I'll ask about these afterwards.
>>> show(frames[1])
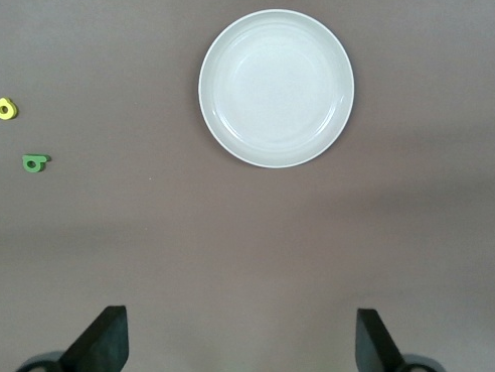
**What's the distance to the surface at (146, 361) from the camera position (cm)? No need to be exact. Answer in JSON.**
{"result_cm": 66}

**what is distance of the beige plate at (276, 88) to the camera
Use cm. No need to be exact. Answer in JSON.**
{"result_cm": 51}

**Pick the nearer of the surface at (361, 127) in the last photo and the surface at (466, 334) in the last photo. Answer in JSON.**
{"result": "surface at (361, 127) in the last photo"}

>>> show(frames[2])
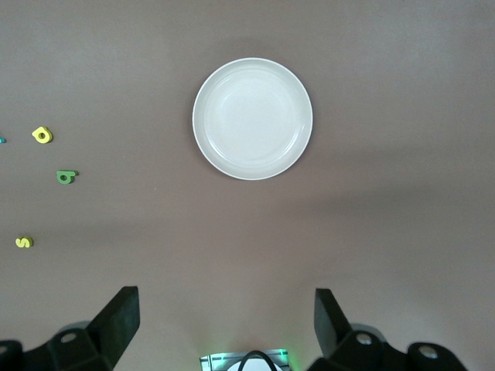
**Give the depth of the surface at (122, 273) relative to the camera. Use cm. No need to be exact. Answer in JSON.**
{"result_cm": 59}

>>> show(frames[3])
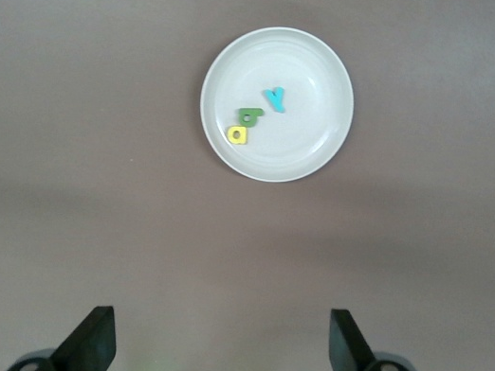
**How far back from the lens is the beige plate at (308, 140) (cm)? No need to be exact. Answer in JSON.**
{"result_cm": 50}

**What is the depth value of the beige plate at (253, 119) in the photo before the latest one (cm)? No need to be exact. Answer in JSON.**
{"result_cm": 51}

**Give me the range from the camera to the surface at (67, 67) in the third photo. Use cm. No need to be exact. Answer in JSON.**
{"result_cm": 48}

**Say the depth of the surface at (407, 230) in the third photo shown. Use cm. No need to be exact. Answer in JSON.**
{"result_cm": 55}

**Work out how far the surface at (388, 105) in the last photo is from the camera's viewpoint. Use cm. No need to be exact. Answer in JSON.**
{"result_cm": 50}

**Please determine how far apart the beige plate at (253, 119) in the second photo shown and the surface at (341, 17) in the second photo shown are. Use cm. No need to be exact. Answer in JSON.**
{"result_cm": 21}

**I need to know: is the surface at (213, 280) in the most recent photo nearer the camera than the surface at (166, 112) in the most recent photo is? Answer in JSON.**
{"result": false}

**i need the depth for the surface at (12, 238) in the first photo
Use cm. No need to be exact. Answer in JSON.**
{"result_cm": 59}

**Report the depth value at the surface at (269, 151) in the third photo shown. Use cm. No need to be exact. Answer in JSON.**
{"result_cm": 51}

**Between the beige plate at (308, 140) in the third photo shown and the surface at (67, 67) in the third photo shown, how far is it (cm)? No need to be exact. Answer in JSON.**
{"result_cm": 33}

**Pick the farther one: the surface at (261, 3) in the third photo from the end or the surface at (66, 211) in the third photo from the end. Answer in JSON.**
{"result": "surface at (66, 211) in the third photo from the end"}

